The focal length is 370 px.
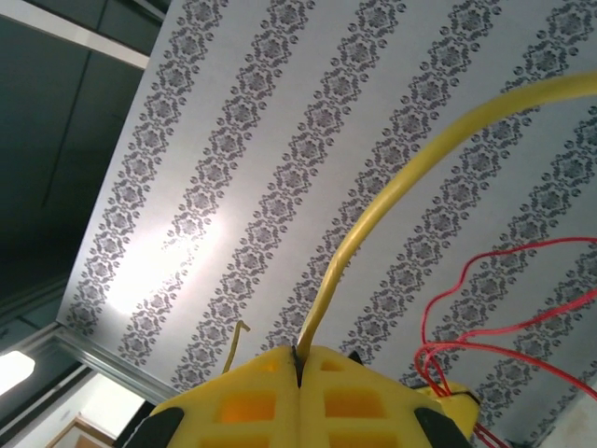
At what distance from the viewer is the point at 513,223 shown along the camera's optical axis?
631 mm

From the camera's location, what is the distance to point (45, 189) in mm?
3193

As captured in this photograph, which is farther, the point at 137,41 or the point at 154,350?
the point at 137,41

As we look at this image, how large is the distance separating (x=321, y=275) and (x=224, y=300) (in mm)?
203

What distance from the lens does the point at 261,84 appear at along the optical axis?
0.639 meters

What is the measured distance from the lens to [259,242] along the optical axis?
0.700m

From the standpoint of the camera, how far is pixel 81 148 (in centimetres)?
336.6

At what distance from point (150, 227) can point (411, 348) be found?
56.0 centimetres

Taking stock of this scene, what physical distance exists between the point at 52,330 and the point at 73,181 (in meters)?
3.225

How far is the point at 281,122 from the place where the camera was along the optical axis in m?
0.649

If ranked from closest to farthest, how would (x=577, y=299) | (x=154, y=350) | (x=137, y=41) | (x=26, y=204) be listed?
(x=577, y=299), (x=154, y=350), (x=26, y=204), (x=137, y=41)

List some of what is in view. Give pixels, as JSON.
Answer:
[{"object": "yellow cable", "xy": [368, 224]}]

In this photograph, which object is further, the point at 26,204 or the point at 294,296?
the point at 26,204

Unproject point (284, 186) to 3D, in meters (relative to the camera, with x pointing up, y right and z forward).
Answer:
(0.076, -0.025, 0.671)

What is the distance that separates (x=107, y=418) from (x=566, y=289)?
17.110ft

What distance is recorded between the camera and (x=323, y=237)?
0.682 meters

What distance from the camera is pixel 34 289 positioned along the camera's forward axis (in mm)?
3305

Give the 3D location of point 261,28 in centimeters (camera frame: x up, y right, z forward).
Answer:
(33.9, -6.3, 62.0)
